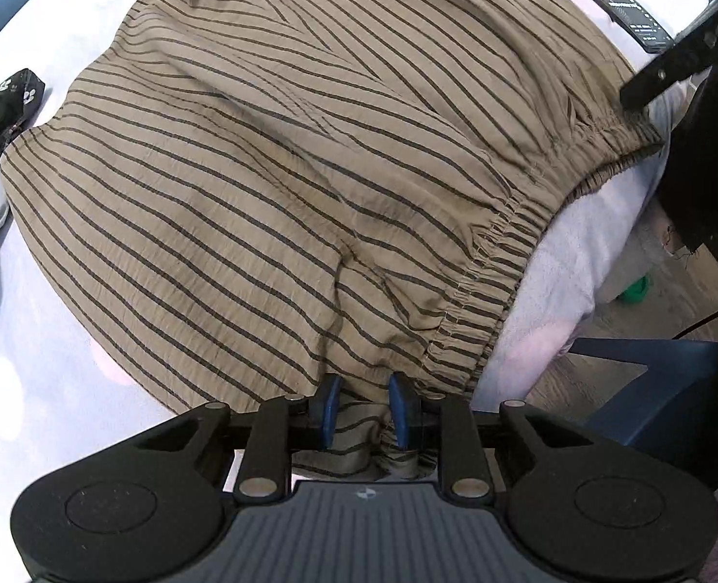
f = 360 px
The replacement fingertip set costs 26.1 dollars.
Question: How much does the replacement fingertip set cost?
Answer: The replacement fingertip set costs 26.1 dollars.

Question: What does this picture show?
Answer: A black gripper with blue fingertips is at the edge of a crumpled tan garment with dark stripes, lying on a pale cloth-covered surface.

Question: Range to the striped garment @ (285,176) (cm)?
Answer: 16.5

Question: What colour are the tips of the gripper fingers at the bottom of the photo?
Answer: The tips of the gripper fingers are blue.

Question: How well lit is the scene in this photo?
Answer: Brightly lit, with darker areas at right

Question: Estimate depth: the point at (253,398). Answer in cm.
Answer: 14.2

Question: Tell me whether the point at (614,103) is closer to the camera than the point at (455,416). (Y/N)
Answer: N

